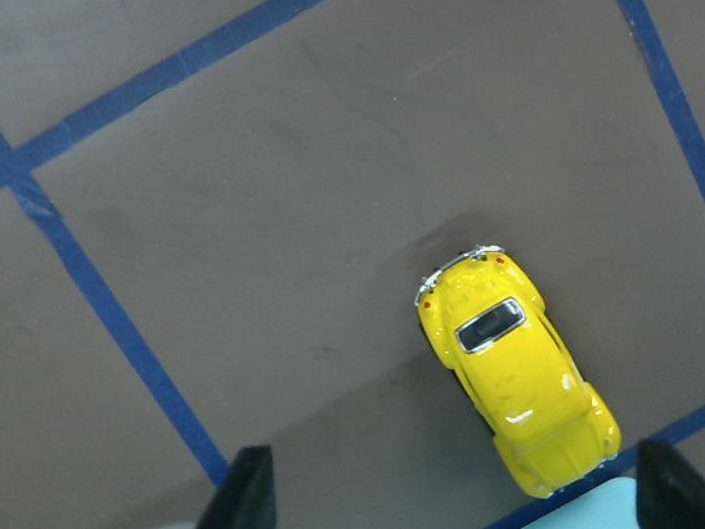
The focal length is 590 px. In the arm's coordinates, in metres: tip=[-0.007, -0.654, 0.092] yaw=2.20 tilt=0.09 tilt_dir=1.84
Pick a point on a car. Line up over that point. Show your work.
Car: at (485, 324)
Going straight down, the gripper lands at: (416, 352)
Gap right in the picture ≈ 0.022 m
Gap up in the picture ≈ 0.020 m
Picture right, in the arm's axes = (cos(yaw), sin(yaw)) = (cos(2.20), sin(2.20)) = (-0.589, 0.808)
Picture up, in the arm's axes = (-sin(yaw), cos(yaw)) = (-0.808, -0.589)
Move = gap right · picture right + gap up · picture up = 0.022 · (-0.589, 0.808) + 0.020 · (-0.808, -0.589) = (-0.029, 0.006) m
Goal = tip + move = (-0.007, -0.654) + (-0.029, 0.006) = (-0.036, -0.648) m
Distance to move = √((-0.029)² + 0.006²) = 0.030 m
Lined up before the move (within 0.02 m)? 0.030 ≥ 0.02, so no
